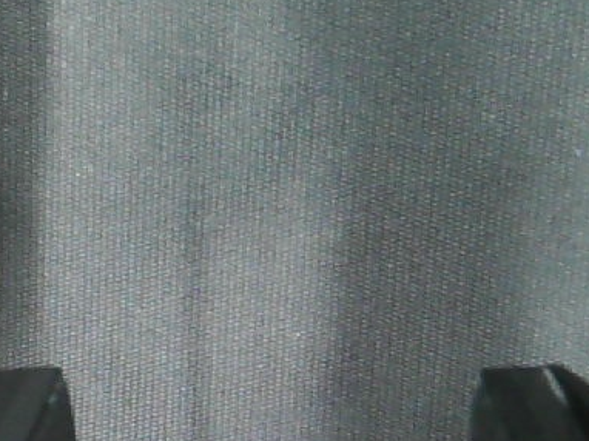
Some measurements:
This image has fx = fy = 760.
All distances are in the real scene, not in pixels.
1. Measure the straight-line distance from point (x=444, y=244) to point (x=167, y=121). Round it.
approximately 10 centimeters
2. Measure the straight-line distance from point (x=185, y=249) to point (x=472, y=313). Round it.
approximately 9 centimeters
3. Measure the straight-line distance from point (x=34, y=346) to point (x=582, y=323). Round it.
approximately 18 centimeters
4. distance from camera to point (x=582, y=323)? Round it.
approximately 25 centimeters
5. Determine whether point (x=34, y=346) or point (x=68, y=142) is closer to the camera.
point (x=68, y=142)
